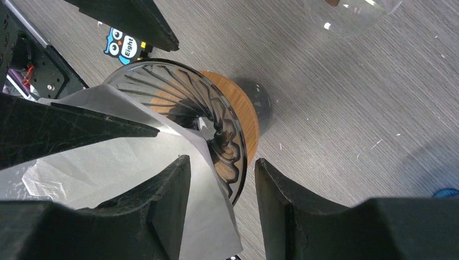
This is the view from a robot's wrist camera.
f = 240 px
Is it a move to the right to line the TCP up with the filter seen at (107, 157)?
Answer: no
